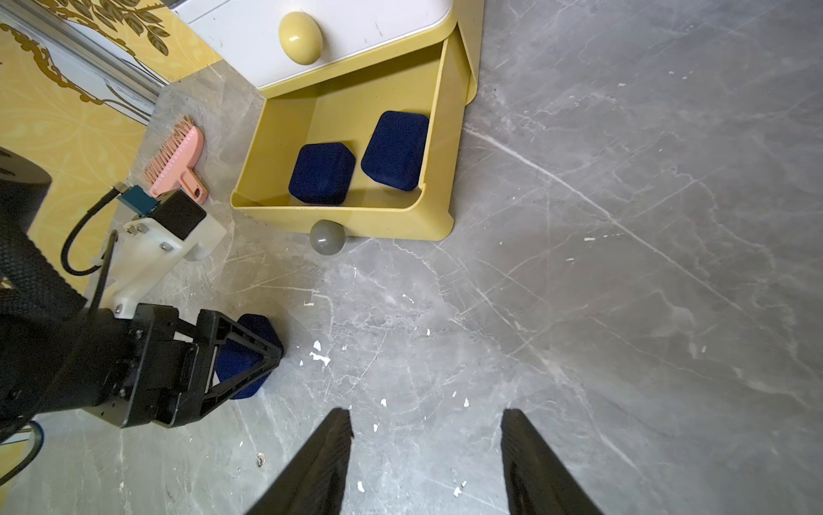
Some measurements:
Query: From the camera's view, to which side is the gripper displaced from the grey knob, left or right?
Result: Right.
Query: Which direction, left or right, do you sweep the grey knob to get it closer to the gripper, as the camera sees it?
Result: Right.
